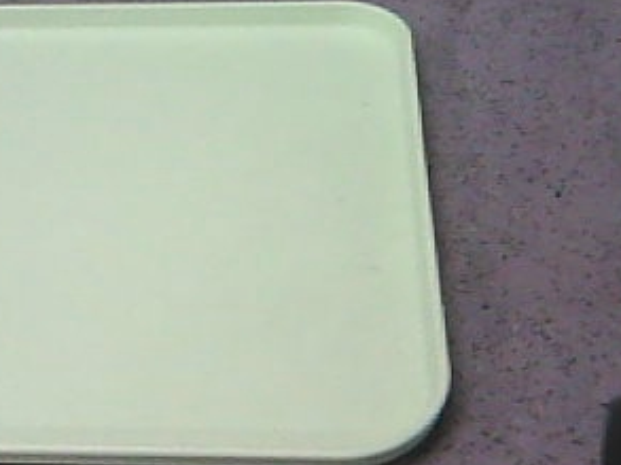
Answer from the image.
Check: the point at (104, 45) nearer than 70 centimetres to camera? Yes.
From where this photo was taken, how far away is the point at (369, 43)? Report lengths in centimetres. 48.5 centimetres.
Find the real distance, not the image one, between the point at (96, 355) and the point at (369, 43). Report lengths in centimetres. 21.6 centimetres.
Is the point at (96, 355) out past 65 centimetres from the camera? No.
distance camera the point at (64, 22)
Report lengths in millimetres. 491 millimetres.
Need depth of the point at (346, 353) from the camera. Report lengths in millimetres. 342 millimetres.
